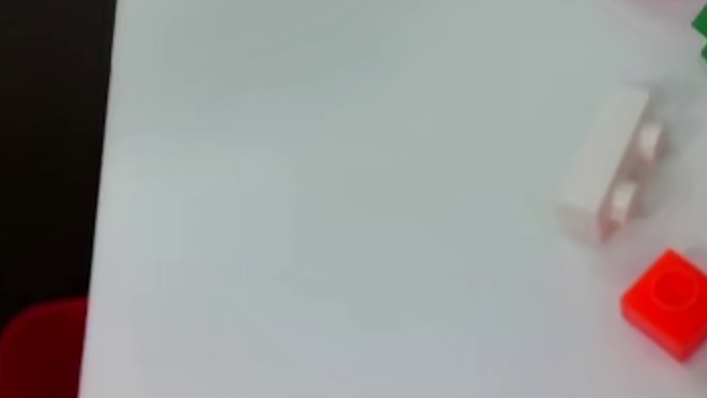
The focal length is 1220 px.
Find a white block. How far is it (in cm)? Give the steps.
Position in the image: (623, 144)
Edge pixels: (580, 236), (649, 97)
Span in the image = √((649 - 580)² + (236 - 97)²) = 155 px
True span ≈ 3.4 cm
Distance = focal length · true span / span in the image = 1220 · 3.4 / 155 = 26.8 cm
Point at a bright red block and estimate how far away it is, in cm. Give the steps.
Position in the image: (677, 306)
Edge pixels: (649, 335), (701, 273)
Span in the image = √((701 - 649)² + (335 - 273)²) = 81 px
True span ≈ 1.6 cm
Distance = focal length · true span / span in the image = 1220 · 1.6 / 81 = 24.1 cm
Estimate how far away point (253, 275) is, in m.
0.29
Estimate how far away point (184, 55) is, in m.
0.33
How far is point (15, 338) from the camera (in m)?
0.78
